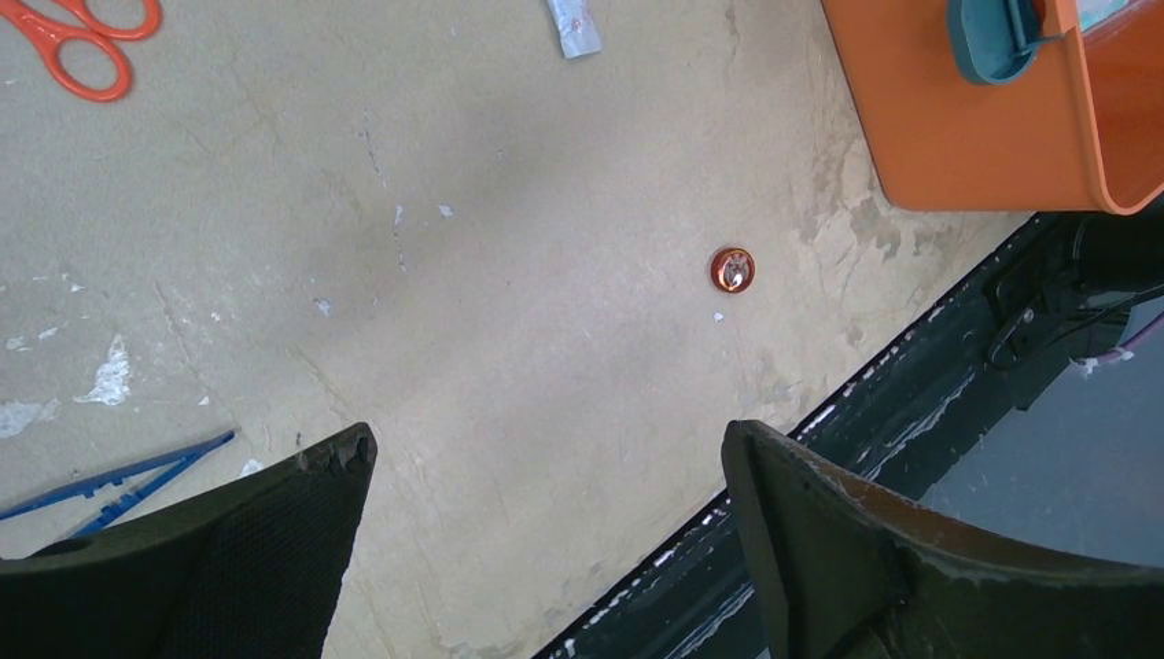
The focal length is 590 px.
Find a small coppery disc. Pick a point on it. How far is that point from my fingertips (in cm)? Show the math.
Where the fingertips would meet: pixel (559, 435), depth ≈ 14.8 cm
Small coppery disc: pixel (733, 269), depth ≈ 33.7 cm
Forward = object depth − fingertip depth = 33.7 − 14.8 = 18.9 cm
Right of the fingertips ≈ 8.9 cm
Down from the fingertips ≈ -6.2 cm
Total distance = √(forward² + right² + down²) = √(18.9² + 8.9² + (-6.2)²) = 21.8 cm
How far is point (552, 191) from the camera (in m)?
0.30
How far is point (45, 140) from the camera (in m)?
0.22
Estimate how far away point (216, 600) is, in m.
0.08
